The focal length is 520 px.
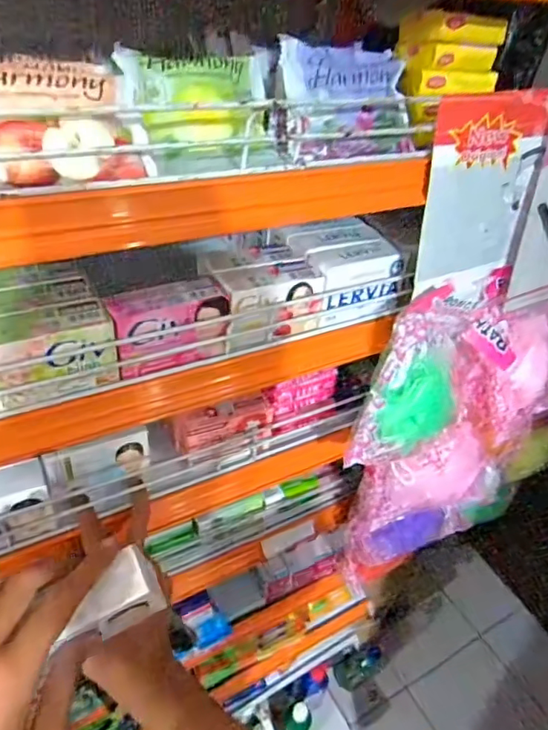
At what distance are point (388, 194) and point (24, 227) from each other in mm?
270

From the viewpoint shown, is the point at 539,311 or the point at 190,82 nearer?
the point at 190,82

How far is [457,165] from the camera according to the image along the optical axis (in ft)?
1.373

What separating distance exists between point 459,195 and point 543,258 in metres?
0.151

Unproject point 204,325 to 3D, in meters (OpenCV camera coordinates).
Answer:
(-0.055, -0.031, 0.414)

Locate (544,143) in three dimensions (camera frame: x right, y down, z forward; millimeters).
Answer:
(233, -191, 450)

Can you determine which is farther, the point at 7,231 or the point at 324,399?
the point at 324,399

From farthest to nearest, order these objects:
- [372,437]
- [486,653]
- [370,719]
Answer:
1. [486,653]
2. [370,719]
3. [372,437]

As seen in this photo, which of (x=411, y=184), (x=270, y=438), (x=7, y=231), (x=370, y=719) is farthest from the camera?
(x=370, y=719)

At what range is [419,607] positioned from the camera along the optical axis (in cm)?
150.3

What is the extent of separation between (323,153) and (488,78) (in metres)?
0.182

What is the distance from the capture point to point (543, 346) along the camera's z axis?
0.563 metres

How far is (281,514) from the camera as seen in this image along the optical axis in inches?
26.18

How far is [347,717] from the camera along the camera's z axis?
1278mm

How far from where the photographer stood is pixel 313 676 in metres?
1.172

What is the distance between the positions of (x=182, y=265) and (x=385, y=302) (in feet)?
0.645

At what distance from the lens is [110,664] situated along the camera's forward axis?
1.329ft

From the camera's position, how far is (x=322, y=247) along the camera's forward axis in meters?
0.480

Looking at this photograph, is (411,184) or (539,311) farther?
(539,311)

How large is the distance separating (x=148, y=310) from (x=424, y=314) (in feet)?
0.803

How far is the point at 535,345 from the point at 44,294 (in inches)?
18.93

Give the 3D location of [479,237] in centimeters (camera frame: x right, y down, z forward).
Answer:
(18.6, -11.6, 47.3)

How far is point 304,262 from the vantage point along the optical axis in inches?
18.09
